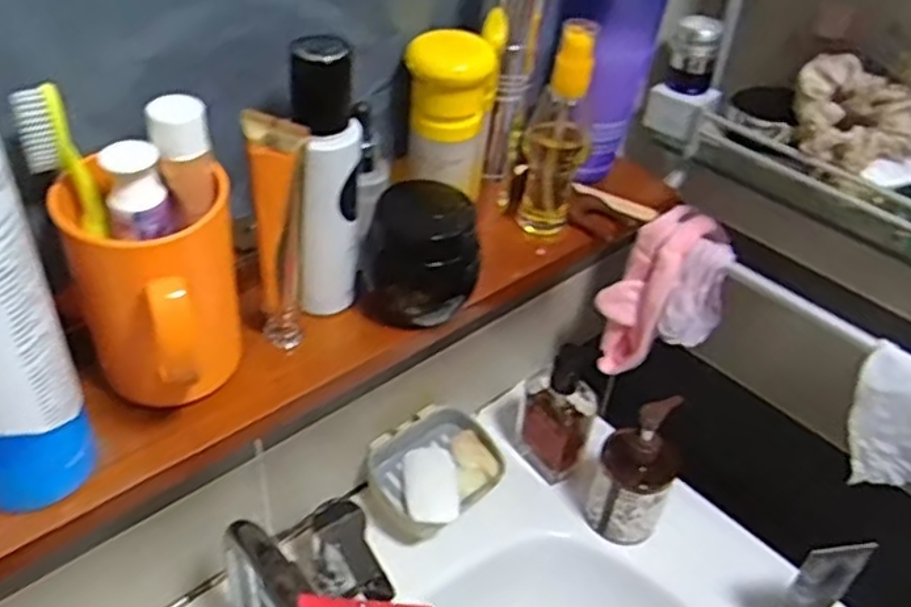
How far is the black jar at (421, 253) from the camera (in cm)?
46.6
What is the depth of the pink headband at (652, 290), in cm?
76.8
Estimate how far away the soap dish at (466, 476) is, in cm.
73.2
